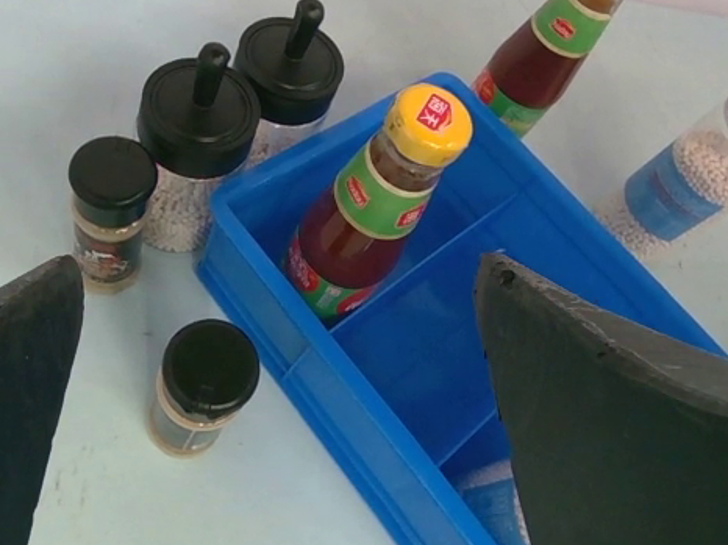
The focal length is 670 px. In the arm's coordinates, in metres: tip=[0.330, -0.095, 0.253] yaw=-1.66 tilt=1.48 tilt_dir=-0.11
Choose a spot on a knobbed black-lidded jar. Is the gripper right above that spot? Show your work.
Knobbed black-lidded jar: pixel (197, 136)
Spot straight below the gripper: (162, 485)
Offset right in the image ≈ -0.009 m (measured parallel to the ground, though from here the point appears right of the landing spot)
Offset up in the image ≈ 0.141 m
Image right, in the arm's axes = (cos(yaw), sin(yaw)) = (cos(-1.66), sin(-1.66)) = (-0.089, -0.996)
Image up, in the arm's axes = (-sin(yaw), cos(yaw)) = (0.996, -0.089)
Move = offset right * image right + offset up * image up = -0.009 * (-0.089, -0.996) + 0.141 * (0.996, -0.089) = (0.141, -0.004) m
New position = tip + move = (0.330, -0.095) + (0.141, -0.004) = (0.471, -0.099) m
Distance to move = sqrt(0.141^2 + (-0.004)^2) = 0.141 m
Lined up (within 0.02 m)? 0.141 >= 0.02, so no
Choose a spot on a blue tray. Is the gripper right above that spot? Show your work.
Blue tray: pixel (431, 339)
Spot straight below the gripper: (162, 485)
Offset right in the image ≈ 0.158 m
Offset up in the image ≈ 0.092 m
Image right, in the arm's axes = (cos(yaw), sin(yaw)) = (cos(-1.66), sin(-1.66)) = (-0.089, -0.996)
Image up, in the arm's axes = (-sin(yaw), cos(yaw)) = (0.996, -0.089)
Move = offset right * image right + offset up * image up = 0.158 * (-0.089, -0.996) + 0.092 * (0.996, -0.089) = (0.078, -0.166) m
New position = tip + move = (0.330, -0.095) + (0.078, -0.166) = (0.408, -0.261) m
Distance to move = sqrt(0.078^2 + (-0.166)^2) = 0.183 m
Lined up (within 0.02 m)? 0.183 >= 0.02, so no
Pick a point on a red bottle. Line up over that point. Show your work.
Red bottle: pixel (369, 214)
Spot straight below the gripper: (162, 485)
Offset right in the image ≈ 0.065 m
Offset up in the image ≈ 0.088 m
Image right, in the arm's axes = (cos(yaw), sin(yaw)) = (cos(-1.66), sin(-1.66)) = (-0.089, -0.996)
Image up, in the arm's axes = (-sin(yaw), cos(yaw)) = (0.996, -0.089)
Move = offset right * image right + offset up * image up = 0.065 * (-0.089, -0.996) + 0.088 * (0.996, -0.089) = (0.082, -0.073) m
New position = tip + move = (0.330, -0.095) + (0.082, -0.073) = (0.412, -0.168) m
Distance to move = sqrt(0.082^2 + (-0.073)^2) = 0.110 m
Lined up to begin with (within 0.02 m)? 0.110 >= 0.02, so no
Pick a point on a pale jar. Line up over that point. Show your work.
Pale jar: pixel (703, 167)
Spot straight below the gripper: (162, 485)
Offset right in the image ≈ 0.314 m
Offset up in the image ≈ 0.184 m
Image right, in the arm's axes = (cos(yaw), sin(yaw)) = (cos(-1.66), sin(-1.66)) = (-0.089, -0.996)
Image up, in the arm's axes = (-sin(yaw), cos(yaw)) = (0.996, -0.089)
Move = offset right * image right + offset up * image up = 0.314 * (-0.089, -0.996) + 0.184 * (0.996, -0.089) = (0.155, -0.329) m
New position = tip + move = (0.330, -0.095) + (0.155, -0.329) = (0.485, -0.424) m
Distance to move = sqrt(0.155^2 + (-0.329)^2) = 0.364 m
Lined up to begin with (within 0.02 m)? 0.364 >= 0.02, so no
